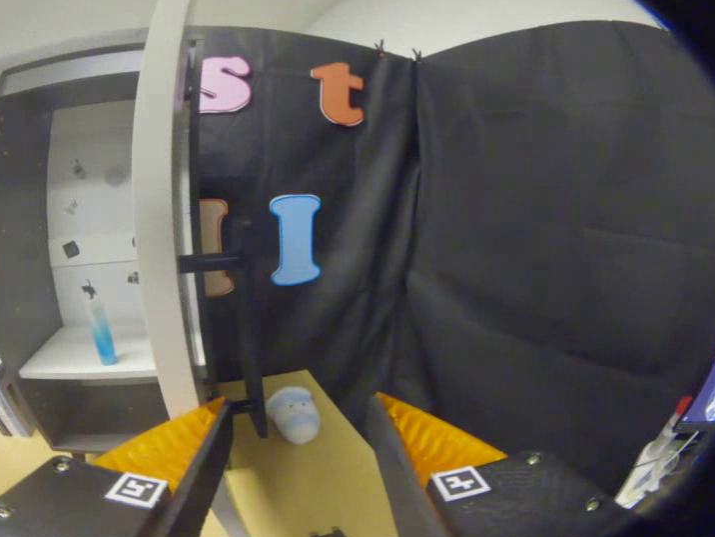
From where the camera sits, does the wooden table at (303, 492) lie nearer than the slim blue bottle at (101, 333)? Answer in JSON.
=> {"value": false}
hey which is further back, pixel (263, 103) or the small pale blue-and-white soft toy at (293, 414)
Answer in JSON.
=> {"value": "pixel (263, 103)"}
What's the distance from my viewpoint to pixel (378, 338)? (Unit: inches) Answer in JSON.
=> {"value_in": 47.2}
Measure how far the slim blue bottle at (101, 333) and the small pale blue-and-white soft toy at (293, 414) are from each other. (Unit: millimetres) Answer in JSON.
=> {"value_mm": 478}
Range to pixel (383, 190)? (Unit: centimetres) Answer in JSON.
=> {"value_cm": 105.6}
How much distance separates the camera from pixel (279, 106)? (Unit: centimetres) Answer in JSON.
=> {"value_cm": 87.1}
